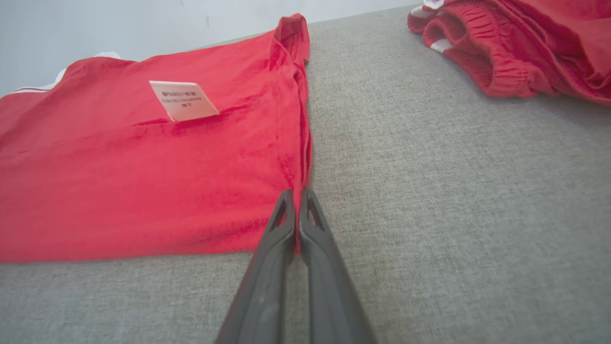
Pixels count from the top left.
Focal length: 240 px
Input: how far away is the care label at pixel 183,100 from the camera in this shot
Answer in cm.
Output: 14.6 centimeters
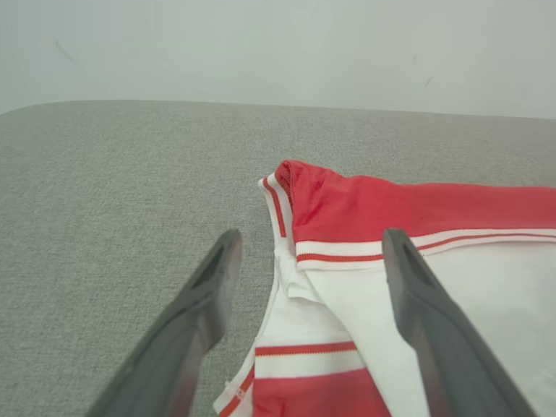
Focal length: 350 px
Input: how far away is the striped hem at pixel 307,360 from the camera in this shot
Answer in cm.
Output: 14.9 centimeters
